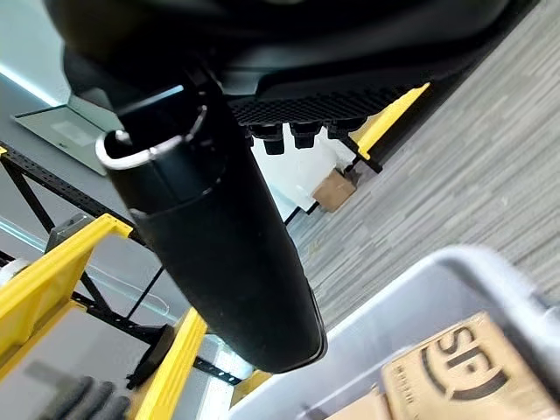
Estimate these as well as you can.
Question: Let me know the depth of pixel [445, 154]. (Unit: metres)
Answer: It's 1.214 m away.

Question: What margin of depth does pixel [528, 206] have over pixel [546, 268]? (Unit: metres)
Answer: About 0.124 m.

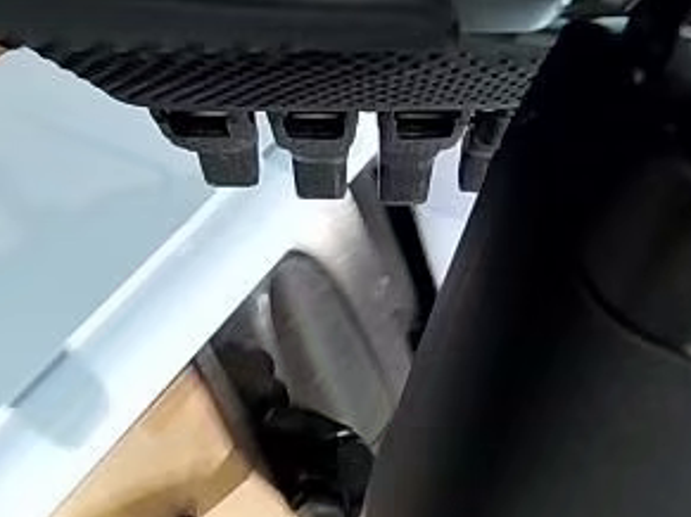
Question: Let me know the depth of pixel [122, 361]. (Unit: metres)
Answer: It's 0.221 m away.

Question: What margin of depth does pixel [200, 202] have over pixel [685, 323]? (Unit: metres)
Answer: About 0.191 m.

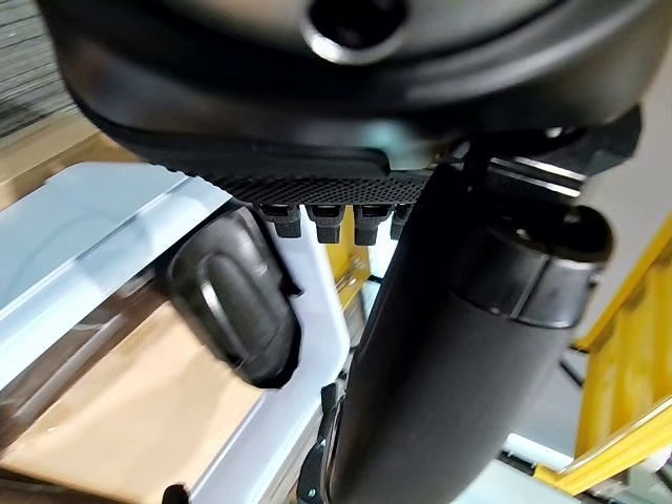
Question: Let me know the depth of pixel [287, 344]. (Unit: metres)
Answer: It's 0.489 m away.

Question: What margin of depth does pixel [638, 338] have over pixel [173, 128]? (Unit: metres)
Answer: About 0.630 m.

